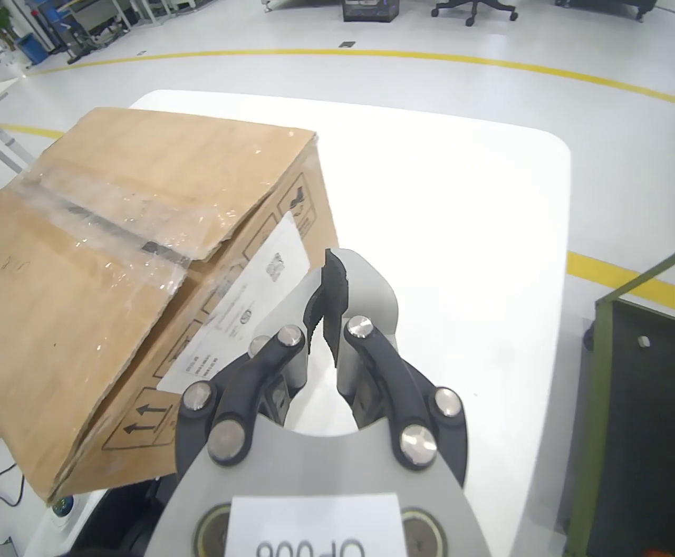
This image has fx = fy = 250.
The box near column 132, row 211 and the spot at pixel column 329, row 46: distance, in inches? Approximately 101.0 in.
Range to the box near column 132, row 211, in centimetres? Approximately 16.3 cm.
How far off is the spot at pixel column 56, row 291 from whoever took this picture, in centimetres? Approximately 14.4 cm.
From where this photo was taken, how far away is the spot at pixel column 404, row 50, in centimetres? Approximately 176.0 cm.
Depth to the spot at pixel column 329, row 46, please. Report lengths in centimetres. Approximately 198.0 cm.
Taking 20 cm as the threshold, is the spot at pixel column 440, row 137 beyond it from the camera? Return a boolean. True
